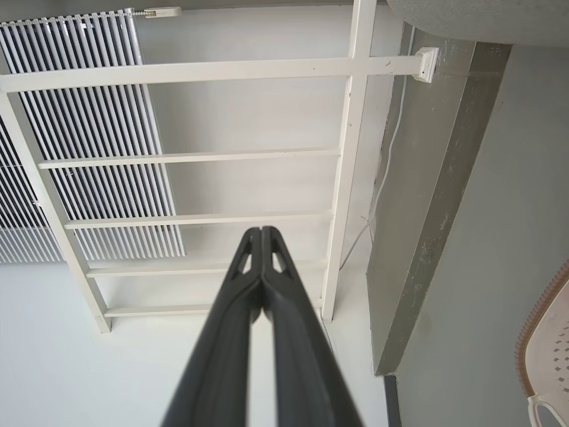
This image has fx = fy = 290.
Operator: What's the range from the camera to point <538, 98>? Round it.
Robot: About 52 cm
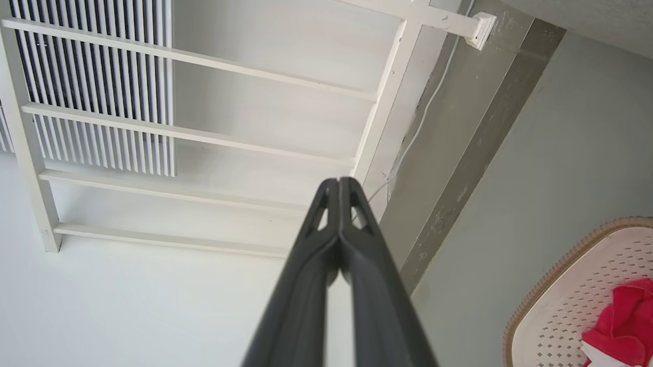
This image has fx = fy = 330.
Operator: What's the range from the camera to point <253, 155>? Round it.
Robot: About 113 cm
